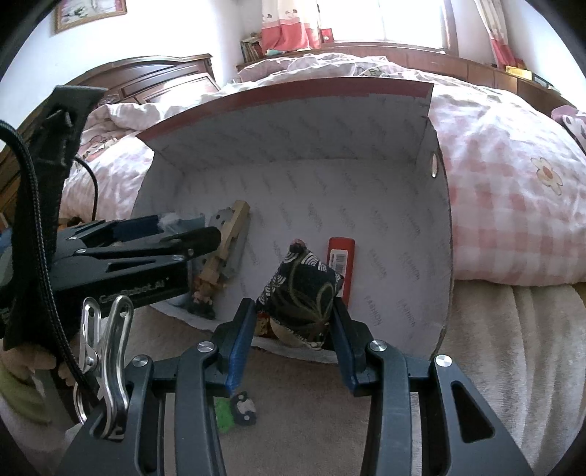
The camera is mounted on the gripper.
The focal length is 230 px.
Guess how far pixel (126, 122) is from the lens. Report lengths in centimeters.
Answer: 51.5 cm.
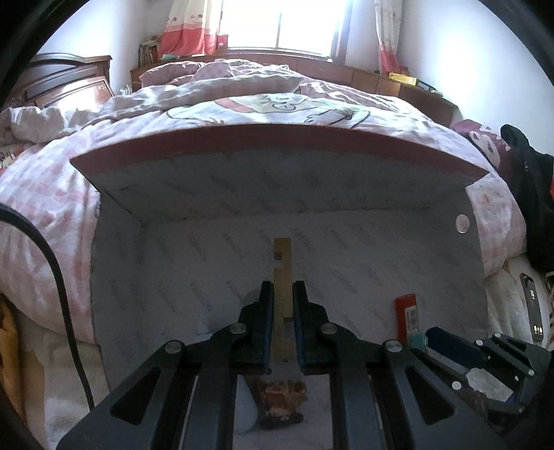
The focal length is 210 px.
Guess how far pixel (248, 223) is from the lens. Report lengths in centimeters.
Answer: 15.5 cm.
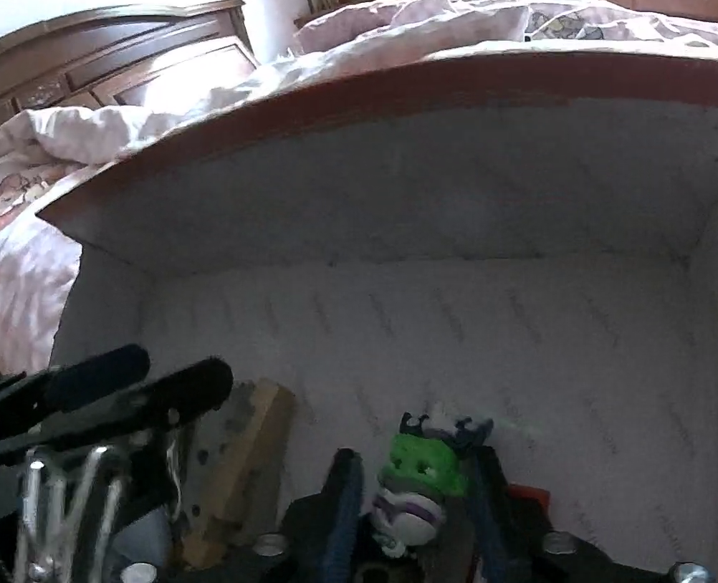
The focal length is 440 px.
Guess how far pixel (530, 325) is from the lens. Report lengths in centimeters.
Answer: 14.0 cm.
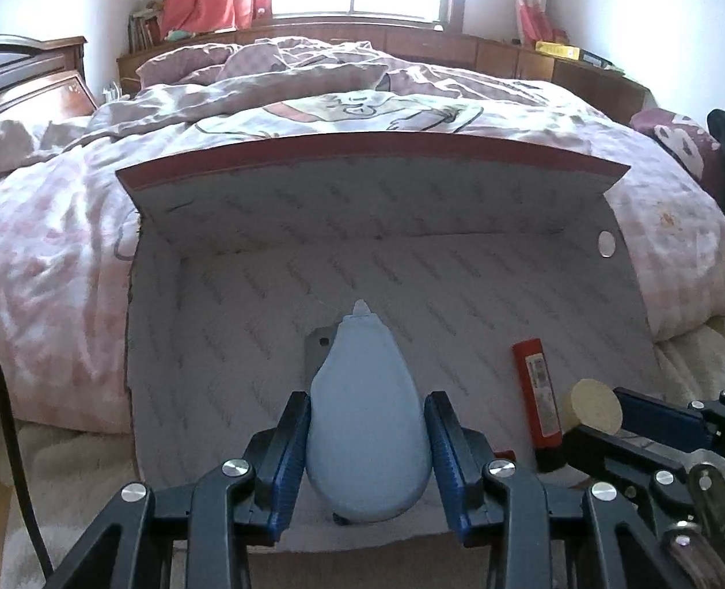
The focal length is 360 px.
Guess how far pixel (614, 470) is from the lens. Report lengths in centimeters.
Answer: 8.9 cm.
